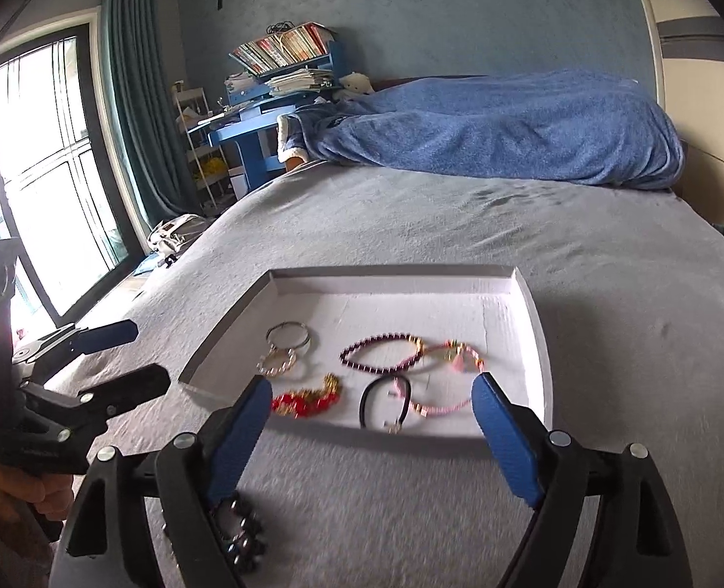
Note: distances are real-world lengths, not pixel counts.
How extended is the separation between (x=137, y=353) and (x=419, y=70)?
5.699ft

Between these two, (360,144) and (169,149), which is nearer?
(360,144)

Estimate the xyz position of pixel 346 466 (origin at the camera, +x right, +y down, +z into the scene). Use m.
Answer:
(-0.011, 0.117, 0.183)

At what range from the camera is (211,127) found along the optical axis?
1392 millimetres

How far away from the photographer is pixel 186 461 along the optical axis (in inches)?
2.35

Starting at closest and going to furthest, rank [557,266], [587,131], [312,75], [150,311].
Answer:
[557,266], [150,311], [587,131], [312,75]

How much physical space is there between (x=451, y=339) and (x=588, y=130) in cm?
83.1

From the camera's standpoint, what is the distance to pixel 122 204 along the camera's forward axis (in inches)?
58.60

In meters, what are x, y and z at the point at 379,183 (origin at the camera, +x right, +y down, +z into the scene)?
(0.044, -0.289, 0.751)

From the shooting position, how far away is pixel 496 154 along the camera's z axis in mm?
744

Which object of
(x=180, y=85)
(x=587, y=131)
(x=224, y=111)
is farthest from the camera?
(x=180, y=85)

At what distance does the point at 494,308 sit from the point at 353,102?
119.1 cm

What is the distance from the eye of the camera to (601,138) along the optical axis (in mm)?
556

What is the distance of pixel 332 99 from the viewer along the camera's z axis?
4.560 feet

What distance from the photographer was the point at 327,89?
1247 millimetres

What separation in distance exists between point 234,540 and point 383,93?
4.582 ft

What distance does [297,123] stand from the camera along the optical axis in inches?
36.38

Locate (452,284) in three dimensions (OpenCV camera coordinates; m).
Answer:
(0.095, -0.010, 0.308)

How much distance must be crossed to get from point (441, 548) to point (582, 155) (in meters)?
0.917

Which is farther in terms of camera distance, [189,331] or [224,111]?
[224,111]

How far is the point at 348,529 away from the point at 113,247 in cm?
222.8

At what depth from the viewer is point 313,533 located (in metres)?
0.143

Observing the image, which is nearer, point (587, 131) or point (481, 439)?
point (481, 439)
